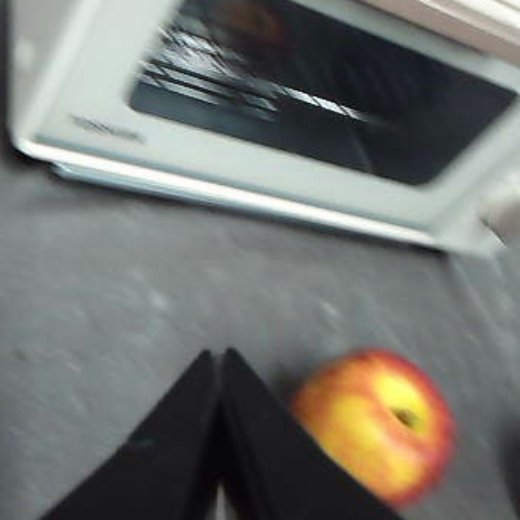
(1) What vertical jog, in the gripper's own frame, puts the fingertips in line with the apple?
Solution: The apple is 5.3 in down.
(2) Is the apple still farther away than 10 in along the line the tool tip is pointing? Reply YES or NO.
Solution: NO
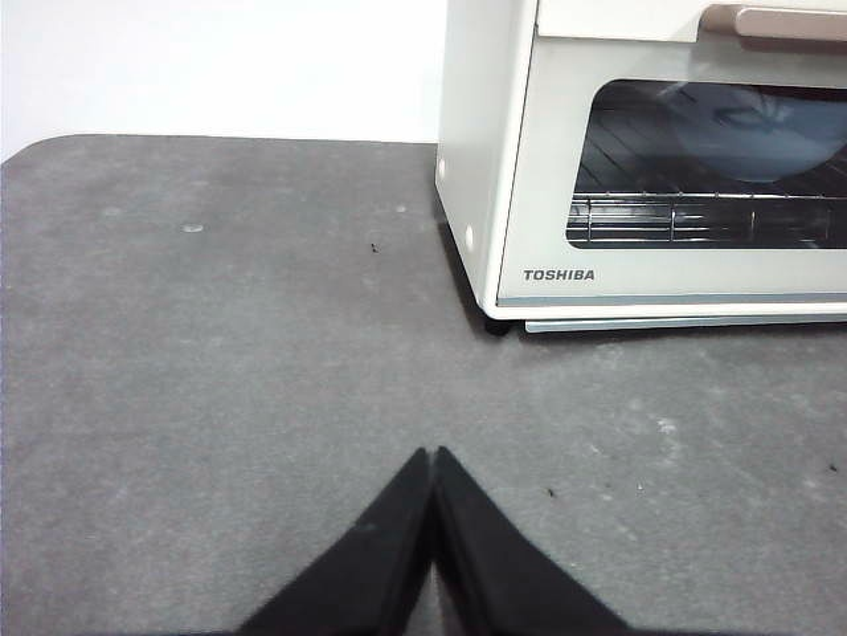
(3) What vertical jog, in the gripper's own frame, puts the fingertips in line with the handle?
Solution: The handle is 3.9 in up.
(4) Is the handle still farther away than 10 in along the line the tool tip is pointing? Reply YES or NO.
Solution: NO
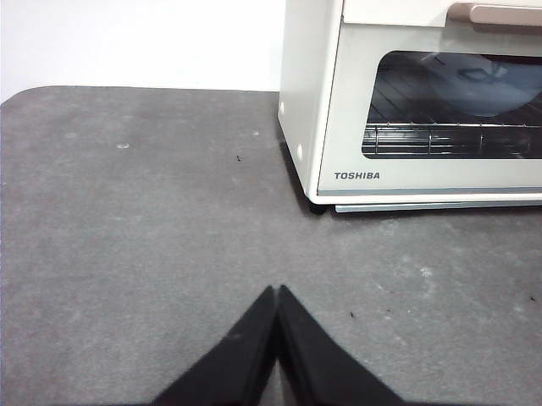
(5) What vertical jog, in the gripper's own frame, puts the fingertips in line with the handle at pixel (472, 13)?
Solution: The handle at pixel (472, 13) is 3.9 in up.
(6) Is the handle at pixel (472, 13) still farther away than 20 in along the line the tool tip is pointing? Reply YES or NO.
Solution: NO
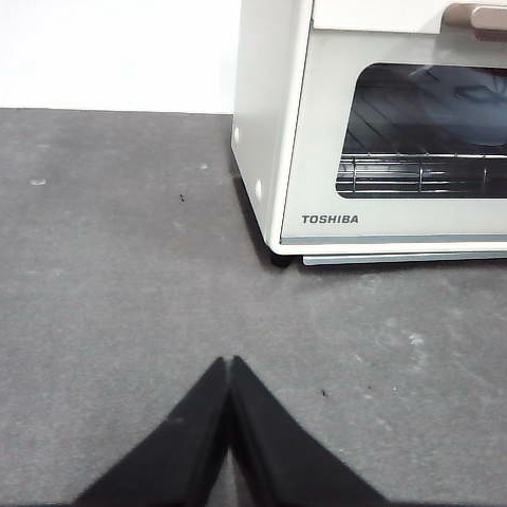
(7) What vertical jog, in the gripper's own frame, puts the fingertips in line with the handle at pixel (492, 21)?
Solution: The handle at pixel (492, 21) is 3.8 in up.
(8) Is the handle at pixel (492, 21) still farther away than 20 in along the line the tool tip is pointing? Reply YES or NO.
Solution: NO
